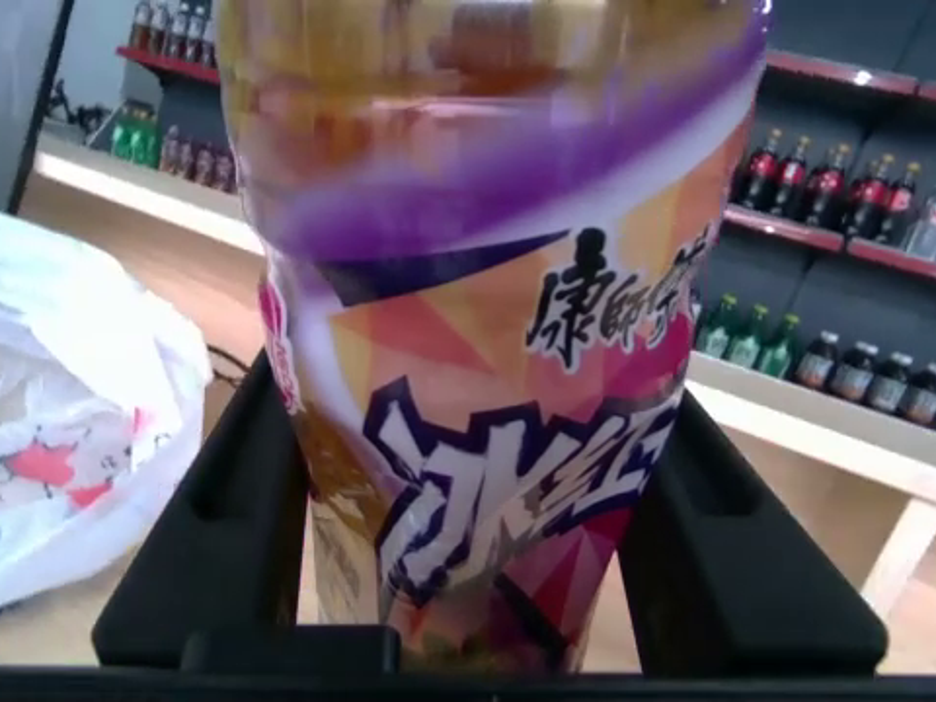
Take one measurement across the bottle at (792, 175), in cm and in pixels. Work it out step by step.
True size ≈ 20.3 cm
Opposite edges: (782, 215), (802, 137)
Apparent size = √((802 − 782)² + (215 − 137)²) = 81 px
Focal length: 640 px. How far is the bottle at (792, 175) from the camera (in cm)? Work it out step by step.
Depth = focal length × true size / apparent size = 640 × 20.3 / 81 = 160.4 cm
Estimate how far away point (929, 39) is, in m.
1.66
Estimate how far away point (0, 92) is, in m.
0.56
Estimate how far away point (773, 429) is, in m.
0.39
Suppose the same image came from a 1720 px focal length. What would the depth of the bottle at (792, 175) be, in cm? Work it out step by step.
Depth = focal length × true size / apparent size = 1720 × 20.3 / 81 = 431.1 cm
